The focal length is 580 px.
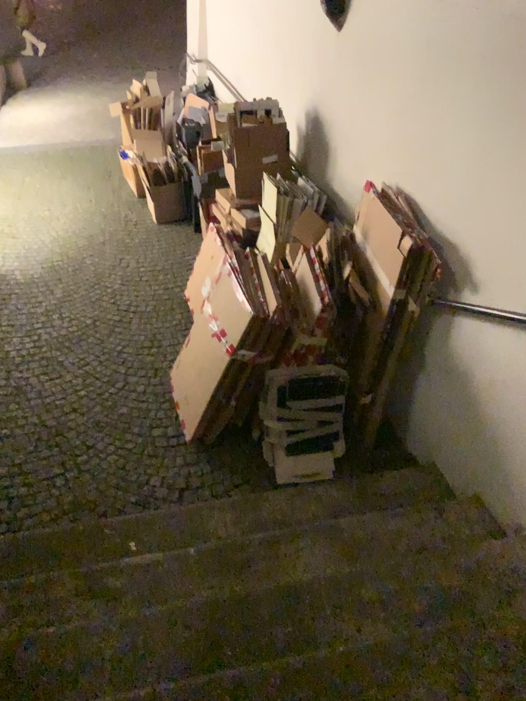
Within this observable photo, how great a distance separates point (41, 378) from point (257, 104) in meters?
2.27

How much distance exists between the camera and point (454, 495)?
2.61 metres

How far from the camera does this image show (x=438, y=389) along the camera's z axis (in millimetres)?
2660

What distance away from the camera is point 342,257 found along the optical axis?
294cm

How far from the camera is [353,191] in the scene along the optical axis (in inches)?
125

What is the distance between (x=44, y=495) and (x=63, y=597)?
0.81 m

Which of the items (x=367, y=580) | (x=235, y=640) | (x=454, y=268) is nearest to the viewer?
(x=235, y=640)

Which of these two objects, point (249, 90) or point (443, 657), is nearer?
point (443, 657)

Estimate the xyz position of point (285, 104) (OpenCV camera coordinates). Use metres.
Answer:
(0.16, -1.66, 4.03)

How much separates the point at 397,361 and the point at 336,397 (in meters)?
0.34

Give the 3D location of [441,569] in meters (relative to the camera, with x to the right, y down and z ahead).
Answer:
(0.64, 0.81, 2.08)

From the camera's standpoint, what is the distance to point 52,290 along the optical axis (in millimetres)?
4387

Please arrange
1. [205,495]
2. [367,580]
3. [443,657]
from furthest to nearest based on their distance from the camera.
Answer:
[205,495]
[367,580]
[443,657]

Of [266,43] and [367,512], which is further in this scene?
[266,43]

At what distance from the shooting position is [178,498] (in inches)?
111

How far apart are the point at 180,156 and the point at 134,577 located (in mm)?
3716

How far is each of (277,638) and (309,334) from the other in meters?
1.37

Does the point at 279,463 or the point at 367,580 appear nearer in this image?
the point at 367,580

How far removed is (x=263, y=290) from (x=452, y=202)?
97cm

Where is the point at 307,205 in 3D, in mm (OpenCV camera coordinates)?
(249, -763, 3221)

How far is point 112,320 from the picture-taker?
407 centimetres

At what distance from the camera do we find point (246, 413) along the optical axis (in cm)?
313

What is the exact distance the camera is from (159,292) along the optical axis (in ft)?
14.4
